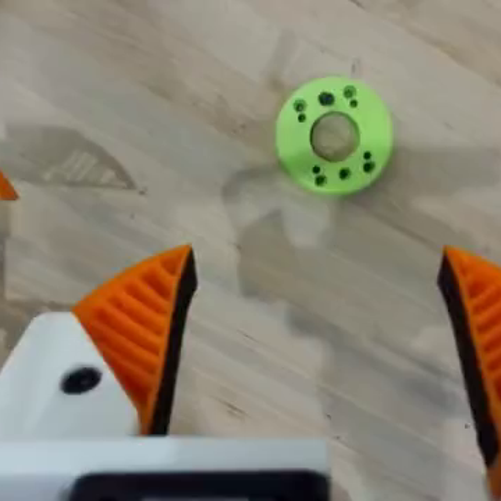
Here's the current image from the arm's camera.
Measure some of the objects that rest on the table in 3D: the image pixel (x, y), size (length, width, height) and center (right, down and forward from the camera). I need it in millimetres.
1. green ring: [309, 102]; [87, 85, 21]; [64, -88, 391] mm

